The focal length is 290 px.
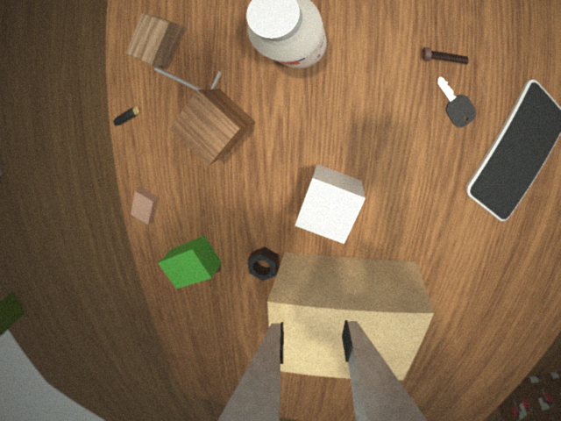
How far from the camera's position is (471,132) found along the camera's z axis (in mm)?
225

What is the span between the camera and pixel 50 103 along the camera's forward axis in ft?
3.233

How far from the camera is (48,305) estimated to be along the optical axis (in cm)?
177.8

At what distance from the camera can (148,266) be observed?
1.240 feet

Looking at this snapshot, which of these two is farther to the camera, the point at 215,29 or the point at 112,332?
the point at 112,332

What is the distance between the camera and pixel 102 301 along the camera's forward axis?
57.88 inches

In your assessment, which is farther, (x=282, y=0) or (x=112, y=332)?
(x=112, y=332)

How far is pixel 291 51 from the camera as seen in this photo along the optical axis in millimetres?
161

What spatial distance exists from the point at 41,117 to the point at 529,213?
174.6 cm

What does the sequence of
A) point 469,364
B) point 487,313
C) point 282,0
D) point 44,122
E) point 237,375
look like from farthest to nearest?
point 44,122 → point 237,375 → point 469,364 → point 487,313 → point 282,0

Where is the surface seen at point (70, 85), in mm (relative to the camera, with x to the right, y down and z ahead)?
(-919, -547, 930)

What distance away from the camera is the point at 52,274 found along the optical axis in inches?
60.41

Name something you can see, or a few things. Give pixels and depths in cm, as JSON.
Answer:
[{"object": "block", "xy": [330, 203], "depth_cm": 23.6}, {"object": "bottle", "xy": [287, 31], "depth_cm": 13.5}, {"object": "box", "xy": [350, 296], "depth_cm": 24.7}, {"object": "bolt", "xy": [443, 56], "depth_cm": 19.7}, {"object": "nut", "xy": [261, 269], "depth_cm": 32.8}, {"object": "key", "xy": [458, 106], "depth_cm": 21.6}]

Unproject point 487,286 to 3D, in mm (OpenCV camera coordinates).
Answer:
(261, 95, 285)

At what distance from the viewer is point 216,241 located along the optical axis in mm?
333

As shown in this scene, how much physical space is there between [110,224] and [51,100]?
26.90 inches

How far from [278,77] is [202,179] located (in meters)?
0.134

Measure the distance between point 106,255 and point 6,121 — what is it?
3.586 feet
